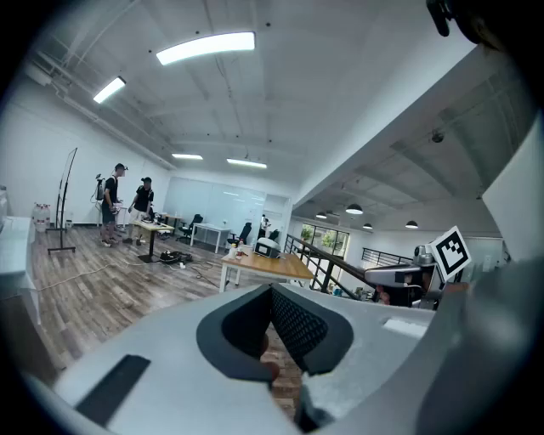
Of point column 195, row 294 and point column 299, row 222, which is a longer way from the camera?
Point column 299, row 222.
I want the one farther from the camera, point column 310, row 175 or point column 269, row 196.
Point column 269, row 196.
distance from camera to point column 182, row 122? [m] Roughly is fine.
3.0 m.
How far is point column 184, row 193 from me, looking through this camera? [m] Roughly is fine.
4.7 m.
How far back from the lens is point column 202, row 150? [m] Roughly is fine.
4.5 m.
